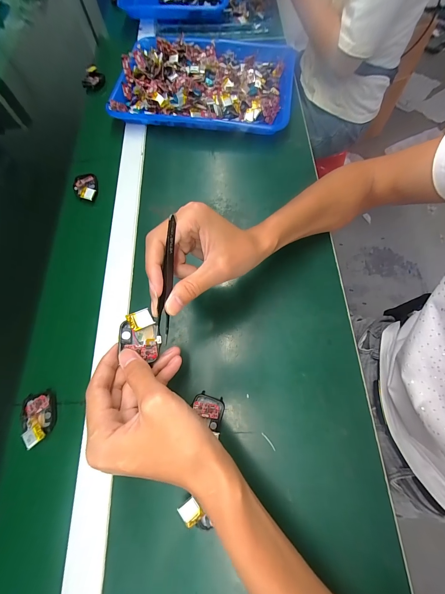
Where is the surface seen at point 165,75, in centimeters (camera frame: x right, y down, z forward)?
(-10.8, -42.3, 48.5)

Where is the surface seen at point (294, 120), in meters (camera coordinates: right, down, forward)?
(0.131, -0.323, 0.464)

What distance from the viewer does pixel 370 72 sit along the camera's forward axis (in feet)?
2.17

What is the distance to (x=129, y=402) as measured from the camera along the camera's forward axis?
22.9 cm

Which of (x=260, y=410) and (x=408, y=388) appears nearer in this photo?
(x=260, y=410)

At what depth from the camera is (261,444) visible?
0.949 feet

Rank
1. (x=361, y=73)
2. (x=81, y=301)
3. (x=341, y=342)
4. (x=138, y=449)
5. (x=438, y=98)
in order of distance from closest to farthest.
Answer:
1. (x=138, y=449)
2. (x=341, y=342)
3. (x=81, y=301)
4. (x=361, y=73)
5. (x=438, y=98)

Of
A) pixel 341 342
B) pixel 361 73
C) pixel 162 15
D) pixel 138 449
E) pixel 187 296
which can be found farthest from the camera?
pixel 361 73

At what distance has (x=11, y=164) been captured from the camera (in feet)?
4.70

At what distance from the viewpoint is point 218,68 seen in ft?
1.63

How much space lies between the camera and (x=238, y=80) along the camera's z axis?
0.49 metres

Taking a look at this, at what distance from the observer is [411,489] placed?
1.358 ft

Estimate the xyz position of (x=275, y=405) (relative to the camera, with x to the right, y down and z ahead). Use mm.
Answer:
(64, 131, 305)

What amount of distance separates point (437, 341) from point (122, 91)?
2.189ft

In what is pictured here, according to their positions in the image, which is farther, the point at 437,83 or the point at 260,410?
the point at 437,83

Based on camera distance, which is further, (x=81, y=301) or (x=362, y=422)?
(x=81, y=301)

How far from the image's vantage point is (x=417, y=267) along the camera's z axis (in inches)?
43.70

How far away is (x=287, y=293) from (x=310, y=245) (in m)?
0.08

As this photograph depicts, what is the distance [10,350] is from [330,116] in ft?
5.97

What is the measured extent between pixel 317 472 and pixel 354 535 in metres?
0.06

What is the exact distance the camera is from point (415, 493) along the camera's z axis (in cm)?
41.2

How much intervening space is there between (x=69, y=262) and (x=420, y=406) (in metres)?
0.56

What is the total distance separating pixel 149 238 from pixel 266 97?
42.6 cm
